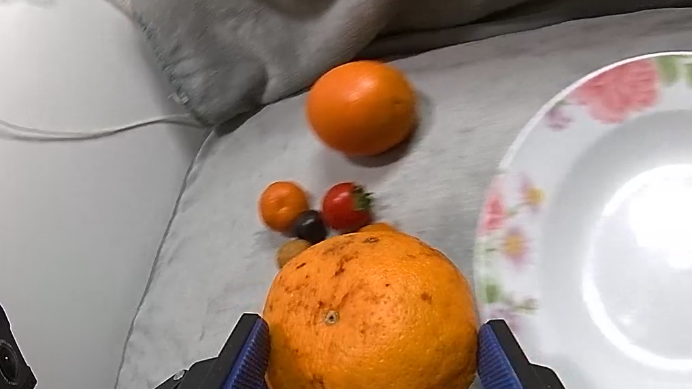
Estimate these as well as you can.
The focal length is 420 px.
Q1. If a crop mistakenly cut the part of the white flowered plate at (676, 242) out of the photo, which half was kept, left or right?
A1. left

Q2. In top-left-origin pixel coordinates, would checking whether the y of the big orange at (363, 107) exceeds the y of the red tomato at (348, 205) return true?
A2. no

